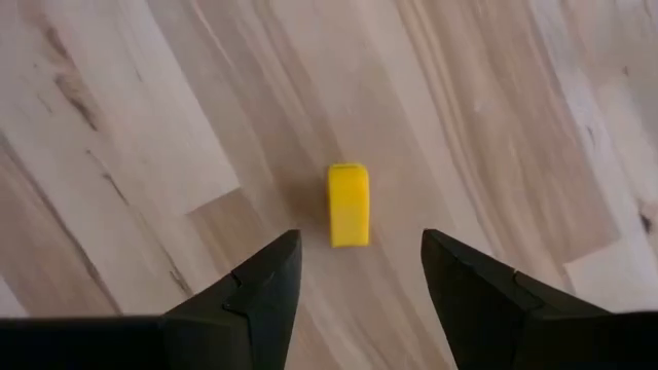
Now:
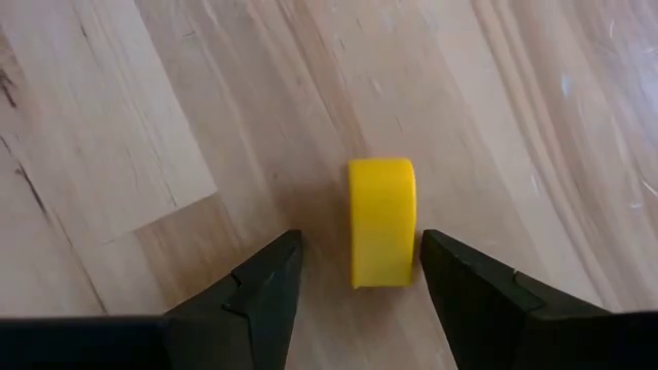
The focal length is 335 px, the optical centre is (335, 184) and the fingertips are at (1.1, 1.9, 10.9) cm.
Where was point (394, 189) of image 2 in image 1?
[355, 190]
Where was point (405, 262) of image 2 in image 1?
[365, 232]
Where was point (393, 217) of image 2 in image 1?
[355, 207]
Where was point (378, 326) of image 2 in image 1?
[349, 267]
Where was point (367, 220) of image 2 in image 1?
[339, 209]
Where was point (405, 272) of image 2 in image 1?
[366, 238]
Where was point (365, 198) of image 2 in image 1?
[337, 196]
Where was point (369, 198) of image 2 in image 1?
[340, 195]
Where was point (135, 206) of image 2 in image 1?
[186, 197]
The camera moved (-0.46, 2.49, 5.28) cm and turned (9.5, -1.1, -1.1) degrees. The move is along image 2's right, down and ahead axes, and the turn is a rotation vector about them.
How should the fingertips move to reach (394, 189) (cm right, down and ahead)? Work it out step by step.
Match in image 1: (355, 190)
Lens distortion: small
Corrected for the turn = (355, 190) rotated by (-9.5, 1.1, 1.1) degrees = (361, 247)
Shift in y = 247 - 189 = 58 px
Pixels from centre = 247 - 184 = 63 px
Depth = (focal length * move down - pixels from centre * move ahead) / shift = (335 * 2.49 - 63 * 5.28) / 58 = (834.15 - 332.64) / 58 = 501.51 / 58 = 8.6 cm
Right of the camera = (x - centre x) * depth / focal length = (394 - 335) * 8.6 / 335 = 1.5 cm
Down from the camera = (y - centre y) * depth / focal length = (189 - 184) * 8.6 / 335 = 0.1 cm
From the fingertips = (right, down, depth) - fingertips = (1.5, 0.1, 8.6) - (1.1, 1.9, 10.9) = (0.4, -1.8, -2.3) cm
Between the fingers? no
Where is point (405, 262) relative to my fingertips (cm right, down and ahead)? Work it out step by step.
Match in image 1: (365, 232)
Lens distortion: small
Corrected for the turn = (365, 232) rotated by (-9.5, 1.1, 1.1) degrees = (371, 291)
Shift in x = 371 - 405 = -34 px
Pixels from centre = 371 - 335 = 36 px
Depth = (focal length * move right - pixels from centre * move ahead) / shift = (335 * (-0.46) - 36 * 5.28) / (-34) = (-154.1 - 190.08) / (-34) = -344.18 / (-34) = 10.1 cm
Right of the camera = (x - centre x) * depth / focal length = (405 - 335) * 10.1 / 335 = 2.1 cm
Down from the camera = (y - centre y) * depth / focal length = (262 - 184) * 10.1 / 335 = 2.4 cm
From the fingertips = (right, down, depth) - fingertips = (2.1, 2.4, 10.1) - (1.1, 1.9, 10.9) = (1.0, 0.5, -0.8) cm
Between the fingers? yes
